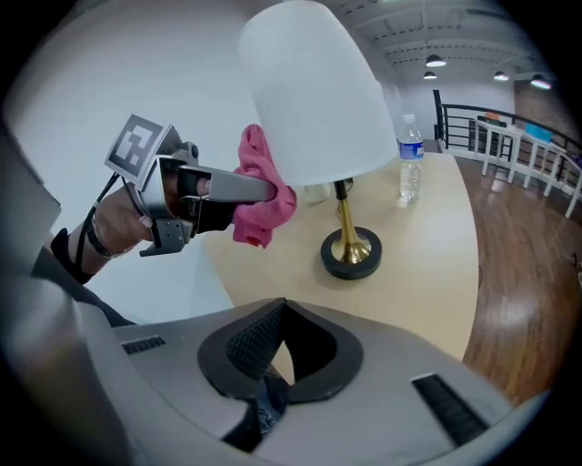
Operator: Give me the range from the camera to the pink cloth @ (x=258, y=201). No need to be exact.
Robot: 15 centimetres from the camera.
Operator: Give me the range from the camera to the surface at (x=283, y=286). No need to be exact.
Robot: 29 centimetres from the camera.
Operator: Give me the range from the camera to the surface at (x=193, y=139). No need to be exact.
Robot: 56 centimetres from the camera.
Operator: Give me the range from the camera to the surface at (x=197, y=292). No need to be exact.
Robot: 77 centimetres from the camera.
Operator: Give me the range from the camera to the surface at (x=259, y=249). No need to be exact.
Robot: 42 centimetres from the camera.
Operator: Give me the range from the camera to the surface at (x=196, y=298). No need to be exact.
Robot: 78 centimetres from the camera.
